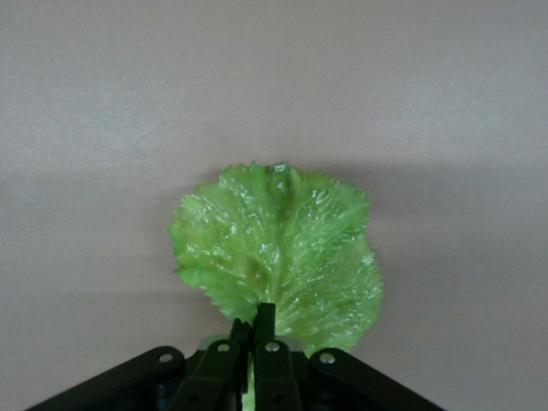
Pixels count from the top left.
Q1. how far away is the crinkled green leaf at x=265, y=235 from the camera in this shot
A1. About 15.4 centimeters from the camera.

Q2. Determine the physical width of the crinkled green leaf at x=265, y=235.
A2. I'd put it at 7.8 centimeters.

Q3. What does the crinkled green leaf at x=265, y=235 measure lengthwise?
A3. Roughly 11.5 centimeters.

